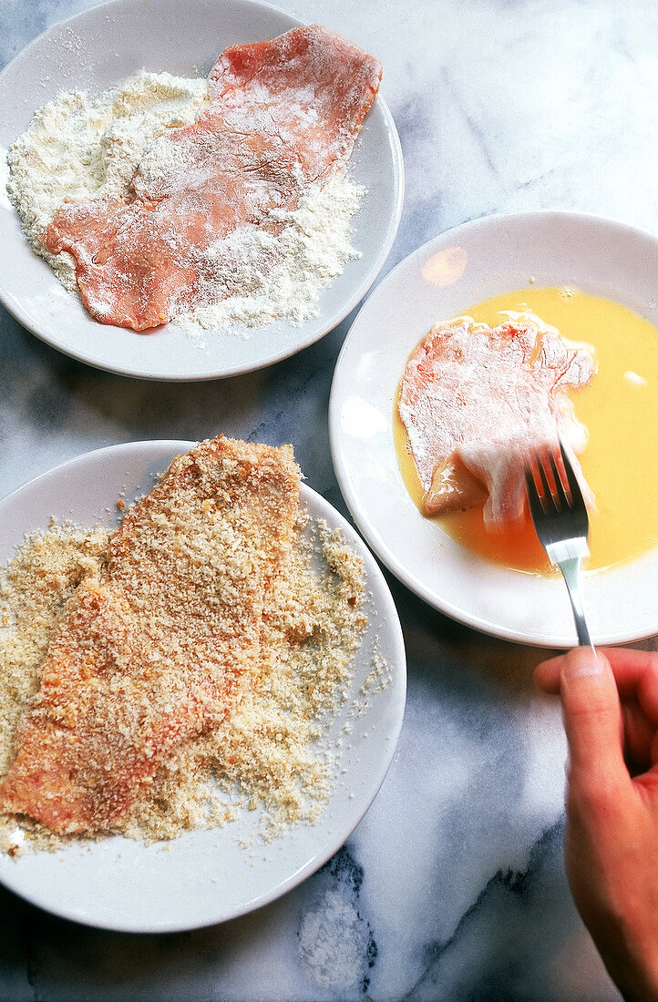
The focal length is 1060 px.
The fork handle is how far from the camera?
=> From where the picture was taken, the fork handle is about 472 mm away.
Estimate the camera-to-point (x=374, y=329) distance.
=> The distance from the camera to point (x=374, y=329) is 520 mm.
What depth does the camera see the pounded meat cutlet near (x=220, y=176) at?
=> Looking through the camera, the pounded meat cutlet near (x=220, y=176) is about 545 mm away.
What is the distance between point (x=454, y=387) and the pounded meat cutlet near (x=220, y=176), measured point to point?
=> Measured point to point, point (x=454, y=387) and the pounded meat cutlet near (x=220, y=176) are 163 mm apart.
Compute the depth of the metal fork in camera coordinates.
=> The estimated depth of the metal fork from the camera is 490 mm.
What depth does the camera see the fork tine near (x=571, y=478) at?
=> Along the camera's viewing axis, the fork tine near (x=571, y=478) is 494 mm out.
